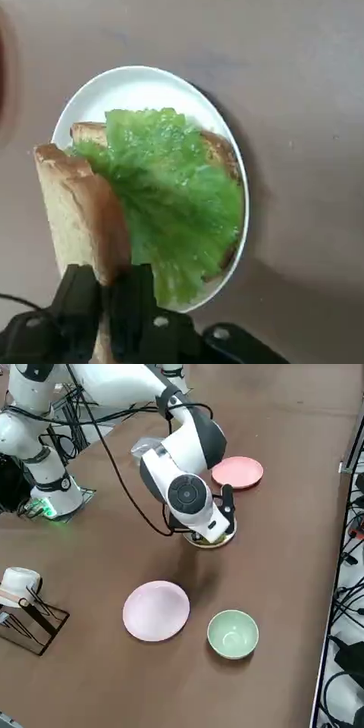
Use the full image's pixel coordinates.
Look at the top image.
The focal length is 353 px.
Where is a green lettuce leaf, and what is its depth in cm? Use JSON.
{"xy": [170, 188], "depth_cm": 21.8}
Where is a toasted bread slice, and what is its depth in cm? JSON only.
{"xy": [218, 146], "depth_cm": 21.4}
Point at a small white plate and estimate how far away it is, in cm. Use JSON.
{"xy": [112, 87], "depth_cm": 27.0}
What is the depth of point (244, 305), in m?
0.234
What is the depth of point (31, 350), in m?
0.087
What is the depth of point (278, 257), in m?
0.216
